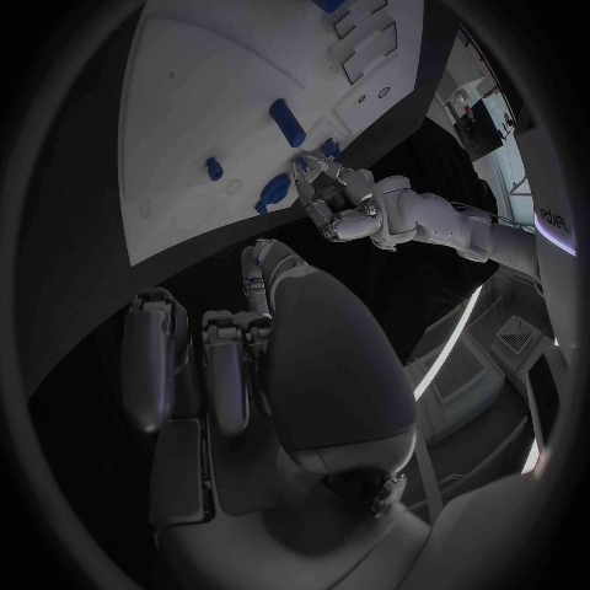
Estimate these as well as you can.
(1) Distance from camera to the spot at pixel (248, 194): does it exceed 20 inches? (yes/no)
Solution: no
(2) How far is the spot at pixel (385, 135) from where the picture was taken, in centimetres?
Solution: about 35.3 centimetres
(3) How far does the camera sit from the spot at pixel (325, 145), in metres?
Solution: about 0.228 metres
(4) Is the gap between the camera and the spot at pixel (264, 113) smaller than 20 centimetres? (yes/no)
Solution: yes
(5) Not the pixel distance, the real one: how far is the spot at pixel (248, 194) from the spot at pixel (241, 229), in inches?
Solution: about 4.9 inches
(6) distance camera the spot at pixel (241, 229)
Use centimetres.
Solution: about 35.8 centimetres
